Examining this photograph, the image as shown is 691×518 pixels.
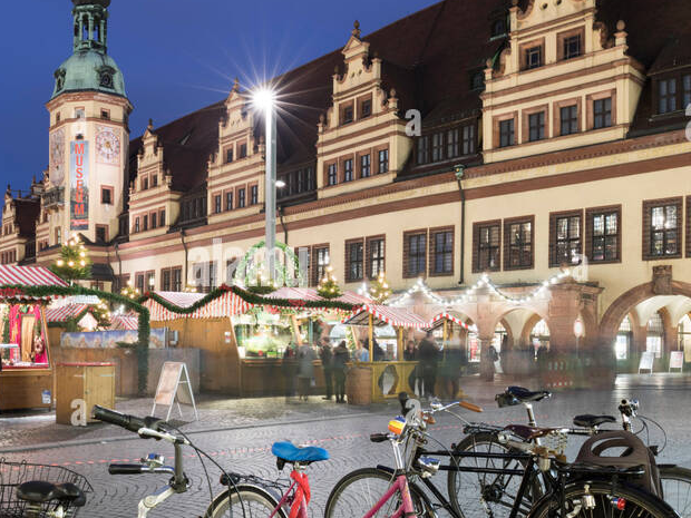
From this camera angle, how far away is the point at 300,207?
43.1 metres

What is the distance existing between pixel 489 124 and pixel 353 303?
14.0 m

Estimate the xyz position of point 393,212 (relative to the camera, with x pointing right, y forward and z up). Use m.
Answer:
(2.16, 38.64, 2.13)

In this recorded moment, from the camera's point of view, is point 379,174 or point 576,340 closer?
point 576,340

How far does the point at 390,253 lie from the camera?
127 ft

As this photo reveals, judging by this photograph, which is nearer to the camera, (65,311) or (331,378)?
(331,378)

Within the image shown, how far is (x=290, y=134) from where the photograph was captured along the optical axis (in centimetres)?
4815

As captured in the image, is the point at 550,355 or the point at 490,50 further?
the point at 490,50

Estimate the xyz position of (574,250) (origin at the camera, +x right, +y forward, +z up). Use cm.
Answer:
(864, 3247, 27)

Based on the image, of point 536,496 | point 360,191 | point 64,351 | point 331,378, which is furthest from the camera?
point 360,191

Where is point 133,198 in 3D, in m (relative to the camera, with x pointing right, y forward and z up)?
(-14.82, 55.63, 4.20)

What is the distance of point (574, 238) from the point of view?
3254 centimetres

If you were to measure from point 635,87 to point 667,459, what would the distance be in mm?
24287

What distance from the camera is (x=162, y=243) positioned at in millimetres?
52713

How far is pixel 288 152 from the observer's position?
47.1m

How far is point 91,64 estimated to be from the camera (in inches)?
2311

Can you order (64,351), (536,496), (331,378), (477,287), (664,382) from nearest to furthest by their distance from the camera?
(536,496), (331,378), (64,351), (664,382), (477,287)

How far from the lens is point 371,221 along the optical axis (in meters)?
39.7

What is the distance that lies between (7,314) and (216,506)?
1390 cm

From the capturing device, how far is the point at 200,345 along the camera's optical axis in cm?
2345

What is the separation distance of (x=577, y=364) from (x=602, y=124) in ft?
32.7

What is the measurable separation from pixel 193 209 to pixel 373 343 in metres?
28.2

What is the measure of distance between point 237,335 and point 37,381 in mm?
8732
